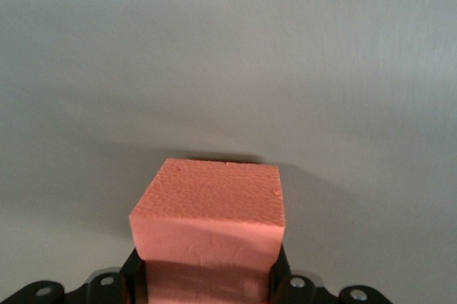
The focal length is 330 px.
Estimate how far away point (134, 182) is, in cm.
19.5
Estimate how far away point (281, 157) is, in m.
0.182
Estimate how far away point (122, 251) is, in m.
0.210
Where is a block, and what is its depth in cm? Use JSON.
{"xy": [207, 221], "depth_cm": 12.3}
